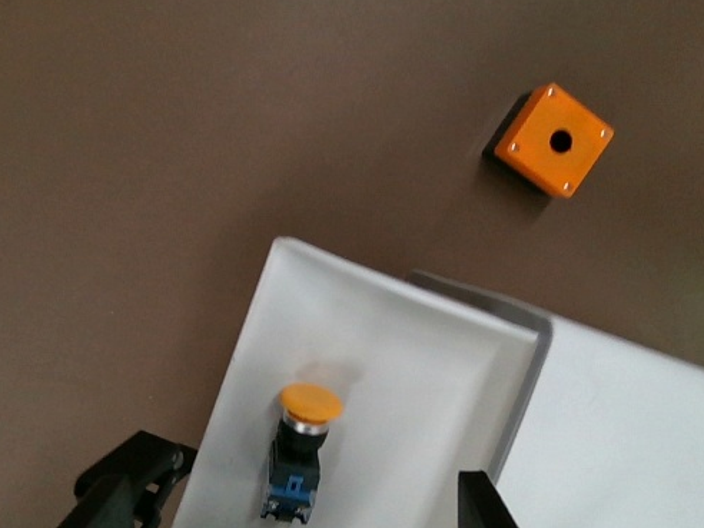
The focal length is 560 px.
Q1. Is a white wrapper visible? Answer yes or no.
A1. No.

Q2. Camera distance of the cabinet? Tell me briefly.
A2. This photo doesn't show any cabinet.

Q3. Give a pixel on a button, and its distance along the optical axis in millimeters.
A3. x=298, y=457, 355 mm

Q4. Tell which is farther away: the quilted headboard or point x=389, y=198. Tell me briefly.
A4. I don't see any quilted headboard in this image.

